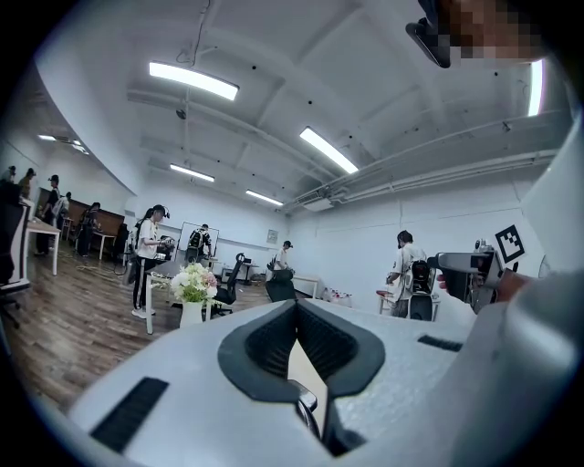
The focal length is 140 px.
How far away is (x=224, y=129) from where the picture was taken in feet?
7.285

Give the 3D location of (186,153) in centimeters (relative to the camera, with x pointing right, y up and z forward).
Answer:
(-298.7, 219.4, 299.6)

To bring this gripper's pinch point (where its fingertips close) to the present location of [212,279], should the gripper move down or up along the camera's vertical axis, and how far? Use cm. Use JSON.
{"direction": "down", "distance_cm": 12.4}

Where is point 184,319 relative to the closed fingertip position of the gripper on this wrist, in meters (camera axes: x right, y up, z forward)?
(-0.381, -0.251, 0.244)

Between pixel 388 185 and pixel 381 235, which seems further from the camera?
pixel 381 235

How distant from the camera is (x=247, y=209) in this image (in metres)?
5.162

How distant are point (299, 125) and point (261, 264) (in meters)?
4.775

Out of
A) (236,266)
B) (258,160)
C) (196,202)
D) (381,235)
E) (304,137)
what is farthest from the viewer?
(196,202)

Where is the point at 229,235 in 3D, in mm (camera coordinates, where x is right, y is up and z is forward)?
(-2292, -150, 4712)

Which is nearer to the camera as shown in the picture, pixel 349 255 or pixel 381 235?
pixel 381 235

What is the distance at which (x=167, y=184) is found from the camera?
353.1cm

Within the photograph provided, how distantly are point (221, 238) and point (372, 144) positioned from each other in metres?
5.200

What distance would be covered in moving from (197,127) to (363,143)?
12.108 ft

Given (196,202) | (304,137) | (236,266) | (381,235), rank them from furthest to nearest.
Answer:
(196,202)
(381,235)
(236,266)
(304,137)

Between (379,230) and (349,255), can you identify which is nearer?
(379,230)

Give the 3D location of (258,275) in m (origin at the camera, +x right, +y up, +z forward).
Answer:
(-1.302, -1.681, 5.003)

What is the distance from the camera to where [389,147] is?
239.8 centimetres

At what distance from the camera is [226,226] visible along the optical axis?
4.679 metres

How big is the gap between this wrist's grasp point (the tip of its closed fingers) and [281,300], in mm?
1547

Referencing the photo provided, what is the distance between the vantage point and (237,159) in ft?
11.003

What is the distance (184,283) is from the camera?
348mm

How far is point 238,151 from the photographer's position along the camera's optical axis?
10.170 ft

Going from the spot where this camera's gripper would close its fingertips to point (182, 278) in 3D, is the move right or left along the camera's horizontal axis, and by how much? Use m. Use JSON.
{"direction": "left", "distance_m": 0.352}

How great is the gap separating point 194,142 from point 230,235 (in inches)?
124.50

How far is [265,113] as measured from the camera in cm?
206.3

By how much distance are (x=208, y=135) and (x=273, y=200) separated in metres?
2.522

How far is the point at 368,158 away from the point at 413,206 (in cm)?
153.0
